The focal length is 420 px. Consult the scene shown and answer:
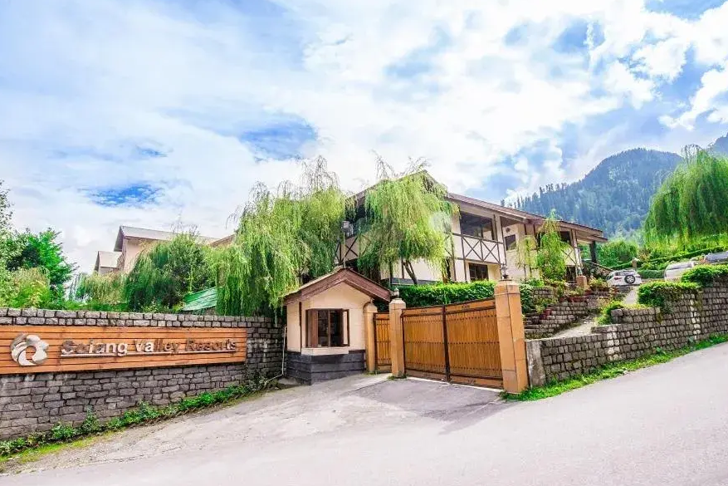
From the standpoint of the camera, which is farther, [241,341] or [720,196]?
[720,196]

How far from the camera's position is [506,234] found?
75.5 feet

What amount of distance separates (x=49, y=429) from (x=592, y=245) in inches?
1064

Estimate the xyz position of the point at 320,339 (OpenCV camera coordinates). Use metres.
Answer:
(-1.20, 2.61, 11.42)

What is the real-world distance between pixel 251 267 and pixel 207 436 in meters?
4.80

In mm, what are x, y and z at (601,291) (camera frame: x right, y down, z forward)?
(9070, 1837, 16228)

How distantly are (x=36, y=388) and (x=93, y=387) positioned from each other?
98 cm

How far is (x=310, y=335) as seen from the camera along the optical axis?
443 inches

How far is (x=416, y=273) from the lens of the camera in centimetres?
1612

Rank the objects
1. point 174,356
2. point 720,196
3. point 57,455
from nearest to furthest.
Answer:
point 57,455 < point 174,356 < point 720,196

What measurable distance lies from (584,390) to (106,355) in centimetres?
956

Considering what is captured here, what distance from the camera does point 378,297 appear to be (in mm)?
12300

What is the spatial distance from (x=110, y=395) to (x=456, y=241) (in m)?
13.3

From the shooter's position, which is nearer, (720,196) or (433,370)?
(433,370)

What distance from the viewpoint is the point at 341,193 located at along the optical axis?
14681 mm

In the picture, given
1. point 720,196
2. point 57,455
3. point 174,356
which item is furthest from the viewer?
point 720,196

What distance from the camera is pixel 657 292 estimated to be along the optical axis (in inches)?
406

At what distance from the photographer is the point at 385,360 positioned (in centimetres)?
1160

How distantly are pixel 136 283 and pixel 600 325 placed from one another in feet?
52.4

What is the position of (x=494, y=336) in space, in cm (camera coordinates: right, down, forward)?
(241, 173, 782)

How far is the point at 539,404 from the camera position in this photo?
6653 millimetres

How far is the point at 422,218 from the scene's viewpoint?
14182 mm

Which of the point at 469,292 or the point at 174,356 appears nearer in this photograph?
the point at 174,356
